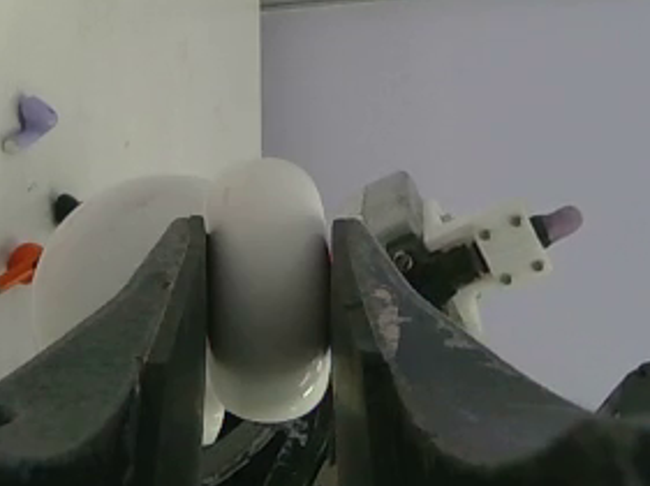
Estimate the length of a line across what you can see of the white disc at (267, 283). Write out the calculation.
True size ≈ 4.1 cm
Edge pixels: (265, 160), (271, 422)
Apparent size = √((271 − 265)² + (422 − 160)²) = 262 px
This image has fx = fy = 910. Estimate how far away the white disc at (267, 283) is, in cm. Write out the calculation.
Distance from the camera = focal length × true size / apparent size = 910 × 4.1 / 262 = 14.2 cm
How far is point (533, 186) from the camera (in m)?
0.901
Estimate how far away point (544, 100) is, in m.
0.927
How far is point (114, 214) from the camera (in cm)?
17.1
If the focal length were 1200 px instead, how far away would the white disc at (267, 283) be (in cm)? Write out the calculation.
Distance from the camera = focal length × true size / apparent size = 1200 × 4.1 / 262 = 18.8 cm
